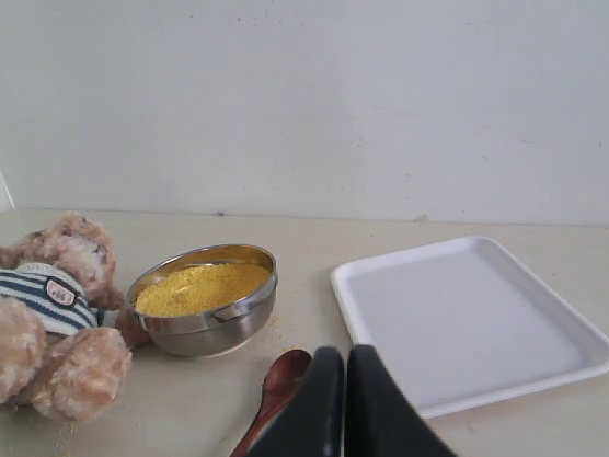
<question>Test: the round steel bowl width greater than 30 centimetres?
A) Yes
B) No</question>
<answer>B</answer>
